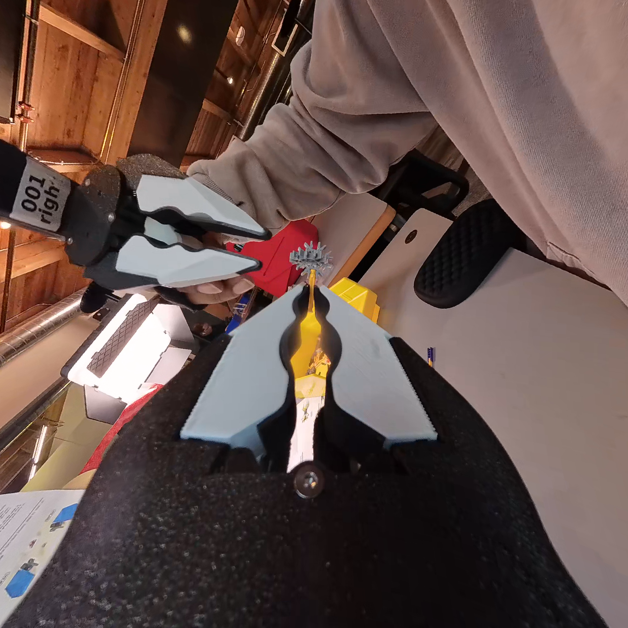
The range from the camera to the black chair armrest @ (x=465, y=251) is 38 cm.
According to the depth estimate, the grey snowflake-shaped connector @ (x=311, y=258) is 16 cm from the camera.
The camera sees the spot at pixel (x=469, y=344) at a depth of 33 cm.
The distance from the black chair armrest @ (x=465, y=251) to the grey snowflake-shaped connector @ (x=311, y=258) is 32 cm.
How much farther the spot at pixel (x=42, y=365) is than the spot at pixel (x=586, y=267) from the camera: 324 cm.
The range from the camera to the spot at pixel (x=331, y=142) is 29 cm.
